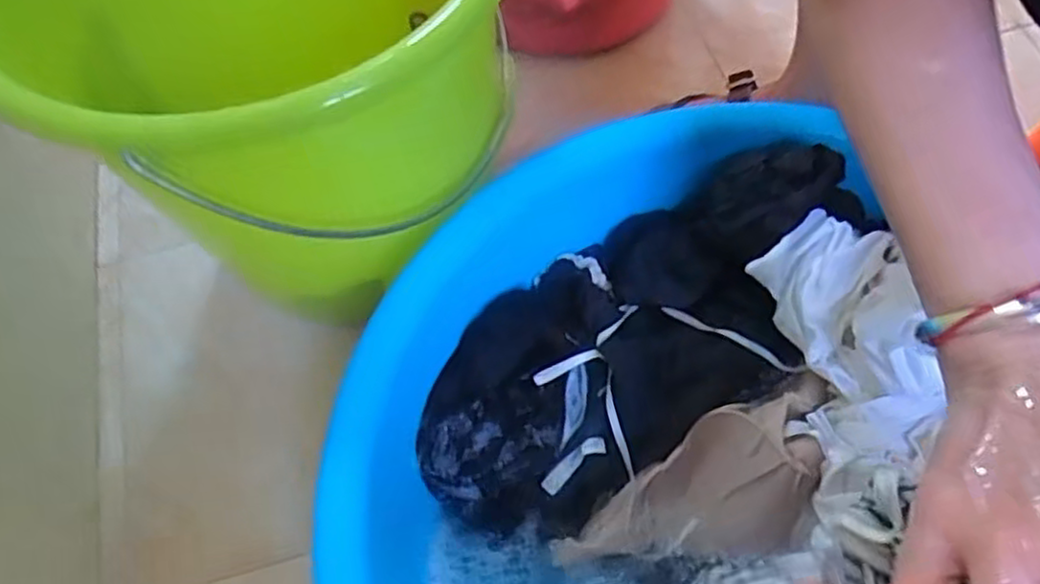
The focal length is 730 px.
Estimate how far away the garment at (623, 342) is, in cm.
46.8
